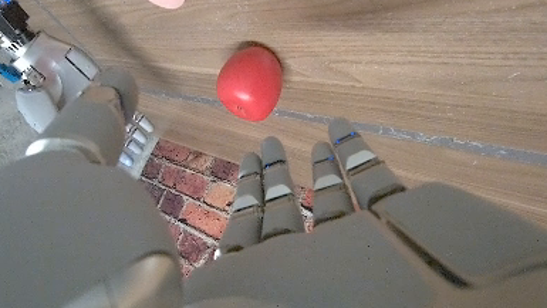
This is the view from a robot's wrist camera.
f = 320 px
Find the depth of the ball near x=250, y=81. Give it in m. 0.343 metres
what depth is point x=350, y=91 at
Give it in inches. 14.5 inches
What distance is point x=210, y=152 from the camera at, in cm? 81.5 centimetres
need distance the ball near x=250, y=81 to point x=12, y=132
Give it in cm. 72.8 centimetres
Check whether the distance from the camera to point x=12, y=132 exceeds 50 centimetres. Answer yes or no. Yes
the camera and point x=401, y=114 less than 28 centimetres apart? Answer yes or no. No
